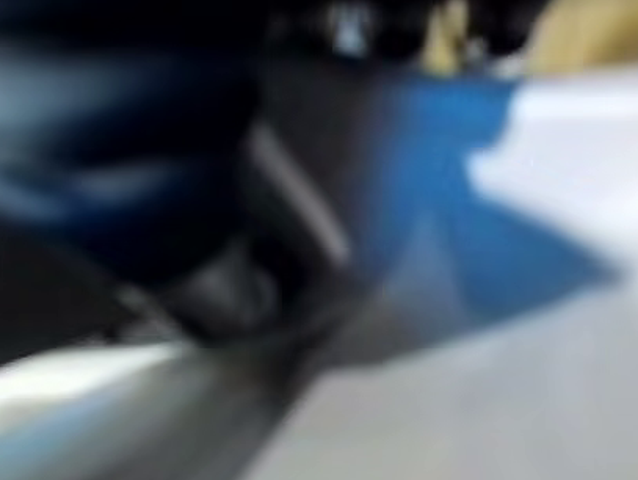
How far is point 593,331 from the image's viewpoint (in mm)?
89

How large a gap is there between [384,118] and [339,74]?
0.013 m

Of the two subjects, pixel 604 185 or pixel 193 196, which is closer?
pixel 193 196

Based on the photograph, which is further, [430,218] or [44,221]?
[430,218]

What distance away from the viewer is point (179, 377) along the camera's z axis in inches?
3.37

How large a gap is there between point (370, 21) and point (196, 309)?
69 mm

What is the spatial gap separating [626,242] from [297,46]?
0.079 meters

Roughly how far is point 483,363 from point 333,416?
0.027 metres

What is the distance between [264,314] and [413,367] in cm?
2.8

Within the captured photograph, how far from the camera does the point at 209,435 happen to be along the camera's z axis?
0.245ft

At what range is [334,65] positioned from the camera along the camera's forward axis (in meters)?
0.098

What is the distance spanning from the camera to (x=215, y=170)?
0.217 feet

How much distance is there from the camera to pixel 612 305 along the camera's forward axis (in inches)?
3.67

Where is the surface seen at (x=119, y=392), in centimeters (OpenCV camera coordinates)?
(-3.3, 2.5, 8.5)

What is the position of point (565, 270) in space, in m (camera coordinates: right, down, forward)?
(0.050, 0.006, 0.097)

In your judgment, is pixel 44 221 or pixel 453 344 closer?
pixel 44 221

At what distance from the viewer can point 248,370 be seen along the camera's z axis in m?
0.086

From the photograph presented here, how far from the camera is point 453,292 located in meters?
0.092

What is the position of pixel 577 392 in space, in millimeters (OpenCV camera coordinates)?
(43, 25, 79)

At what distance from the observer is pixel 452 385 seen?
3.13 inches
